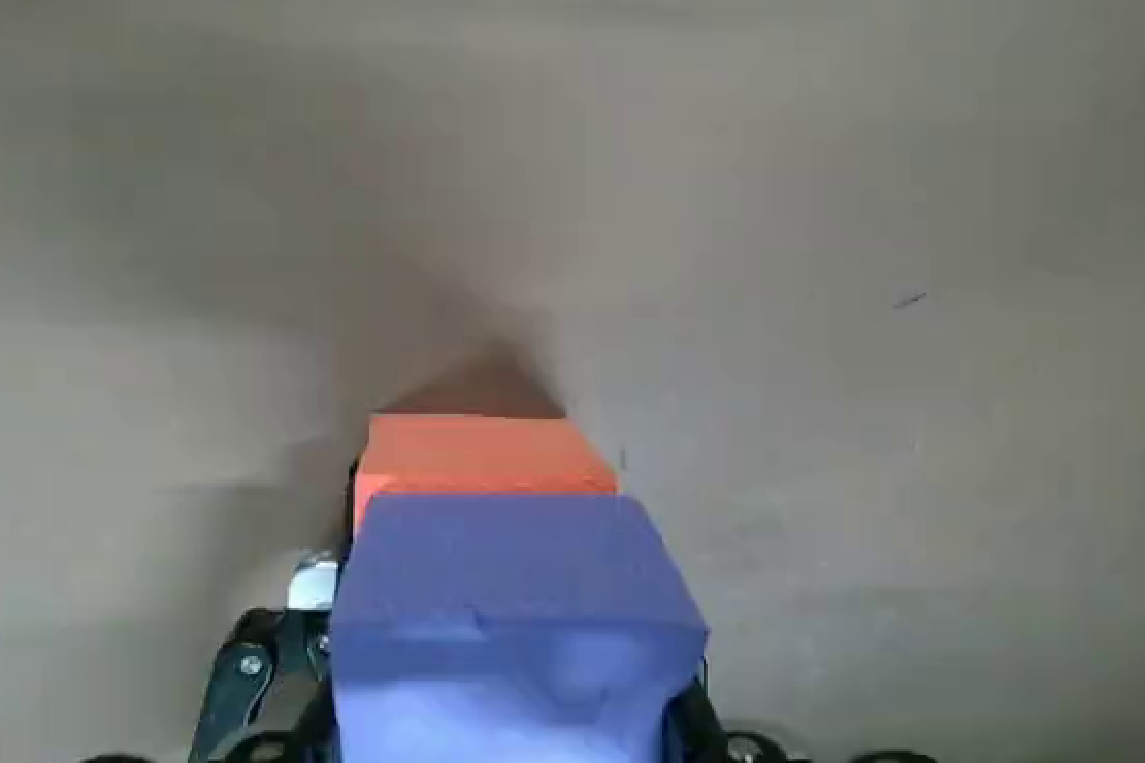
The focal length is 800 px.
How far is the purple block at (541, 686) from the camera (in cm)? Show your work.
Actual span: about 5.3 cm
Opposite edges: (335, 686), (683, 686)
Span in pixels = 683 - 335 = 348 px
Depth = focal length * actual span / span in pixels = 800 * 5.3 / 348 = 12.2 cm
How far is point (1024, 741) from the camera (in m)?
0.298
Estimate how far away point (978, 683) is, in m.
0.289
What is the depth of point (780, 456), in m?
0.259
